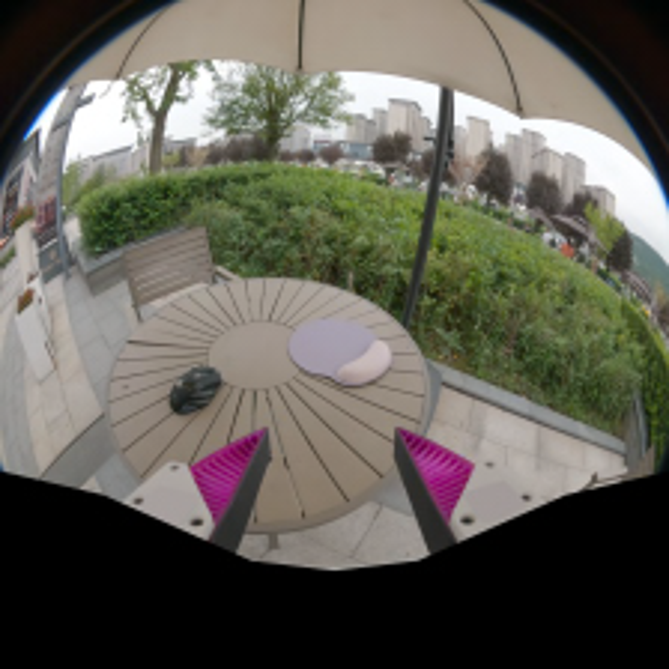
range to the pale round mouse mat at 341,353: 62 centimetres
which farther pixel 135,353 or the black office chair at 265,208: black office chair not found
pixel 174,246 depth beyond pixel 356,327: 36 centimetres
distance pixel 174,219 to the round slatted wooden table at 270,419: 374 centimetres
